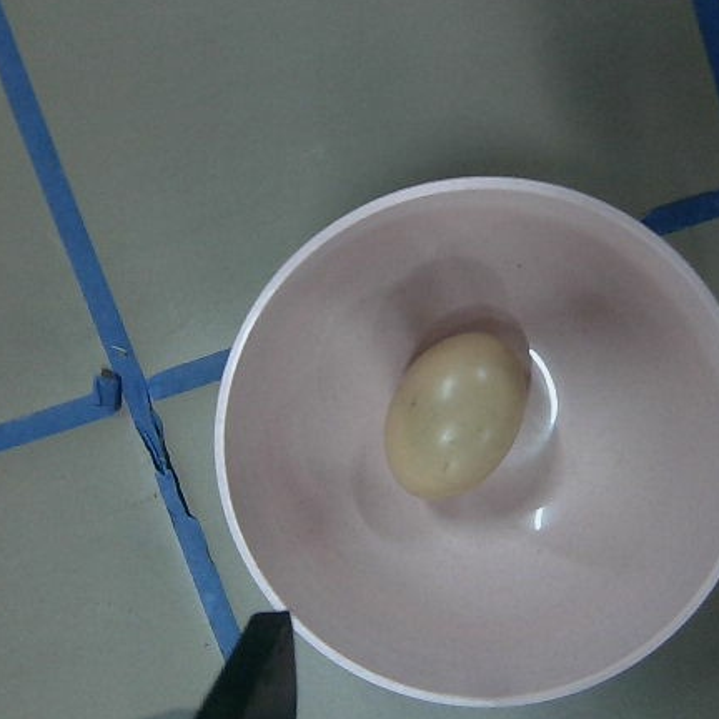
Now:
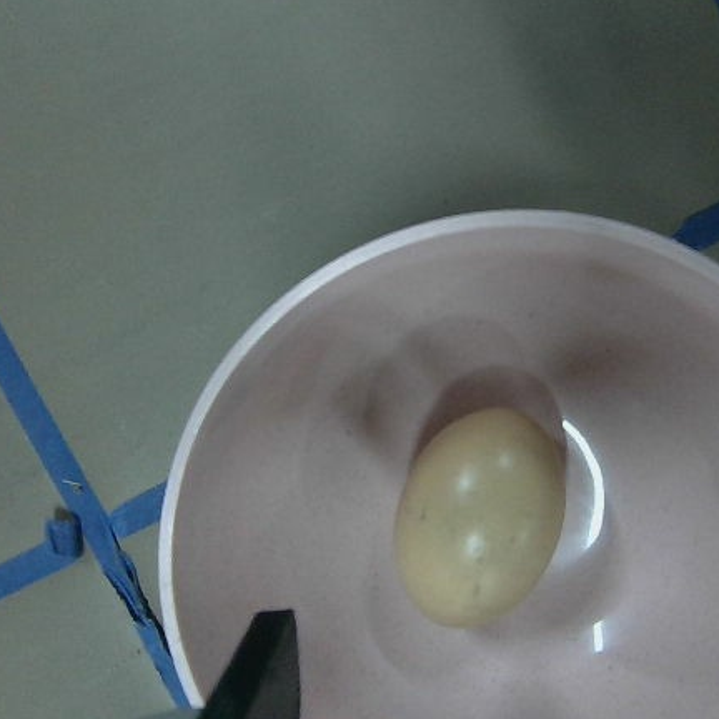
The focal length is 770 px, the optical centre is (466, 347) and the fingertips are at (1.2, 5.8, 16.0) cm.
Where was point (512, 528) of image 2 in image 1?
[480, 425]
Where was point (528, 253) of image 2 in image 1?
[528, 215]
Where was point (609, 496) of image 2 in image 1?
[558, 417]
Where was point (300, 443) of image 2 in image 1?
[323, 341]
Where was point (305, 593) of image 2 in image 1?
[309, 456]
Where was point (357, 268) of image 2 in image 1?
[397, 206]
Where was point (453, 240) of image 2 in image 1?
[474, 195]
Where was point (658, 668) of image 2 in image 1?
[577, 552]
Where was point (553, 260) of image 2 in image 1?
[546, 224]
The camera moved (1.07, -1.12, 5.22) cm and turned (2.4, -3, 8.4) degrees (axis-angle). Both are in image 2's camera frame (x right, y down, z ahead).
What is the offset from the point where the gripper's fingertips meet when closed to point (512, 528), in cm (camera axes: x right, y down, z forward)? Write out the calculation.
In image 1: (480, 425)
Lens distortion: small
Corrected for the turn = (480, 425) rotated by (-2.4, 3, -8.4) degrees = (534, 452)
Disparity in y = 452 - 528 = -76 px
Pixels from centre = 452 - 347 = 105 px
Depth = (focal length * move down - pixels from centre * move ahead) / disparity = (770 * (-1.12) - 105 * 5.22) / (-76) = (-862.4 - 548.1) / (-76) = -1410.5 / (-76) = 18.6 cm
Right of the camera = (x - centre x) * depth / focal length = (512 - 466) * 18.6 / 770 = 1.1 cm
Down from the camera = (y - centre y) * depth / focal length = (528 - 347) * 18.6 / 770 = 4.4 cm
From the fingertips = (right, down, depth) - fingertips = (1.1, 4.4, 18.6) - (1.2, 5.8, 16.0) = (-0.1, -1.4, 2.6) cm
Between the fingers? no
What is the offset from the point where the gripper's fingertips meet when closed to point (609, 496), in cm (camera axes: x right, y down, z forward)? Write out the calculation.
In image 1: (558, 417)
Lens distortion: small
Corrected for the turn = (558, 417) rotated by (-2.4, 3, -8.4) degrees = (611, 433)
Disparity in y = 433 - 496 = -63 px
Pixels from centre = 433 - 347 = 86 px
Depth = (focal length * move down - pixels from centre * move ahead) / disparity = (770 * (-1.12) - 86 * 5.22) / (-63) = (-862.4 - 448.92) / (-63) = -1311.32 / (-63) = 20.8 cm
Right of the camera = (x - centre x) * depth / focal length = (609 - 466) * 20.8 / 770 = 3.9 cm
Down from the camera = (y - centre y) * depth / focal length = (496 - 347) * 20.8 / 770 = 4.0 cm
From the fingertips = (right, down, depth) - fingertips = (3.9, 4.0, 20.8) - (1.2, 5.8, 16.0) = (2.7, -1.8, 4.8) cm
Between the fingers? no
